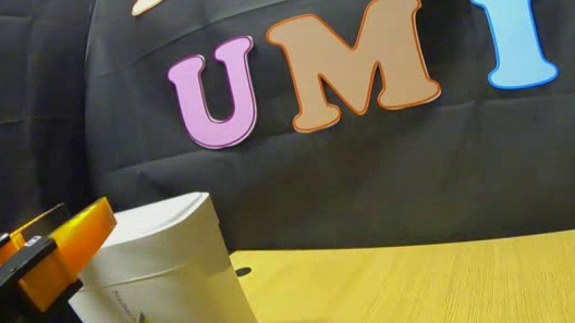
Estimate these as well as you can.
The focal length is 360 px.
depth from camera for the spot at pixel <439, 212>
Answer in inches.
About 28.5 in.
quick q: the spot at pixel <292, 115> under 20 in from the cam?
Nope.
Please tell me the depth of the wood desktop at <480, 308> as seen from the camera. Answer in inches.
About 16.0 in.
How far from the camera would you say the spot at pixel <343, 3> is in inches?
About 29.8 in.
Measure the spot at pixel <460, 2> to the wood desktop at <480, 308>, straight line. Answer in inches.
About 26.7 in.
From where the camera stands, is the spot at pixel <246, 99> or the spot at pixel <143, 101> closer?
The spot at pixel <246, 99>.
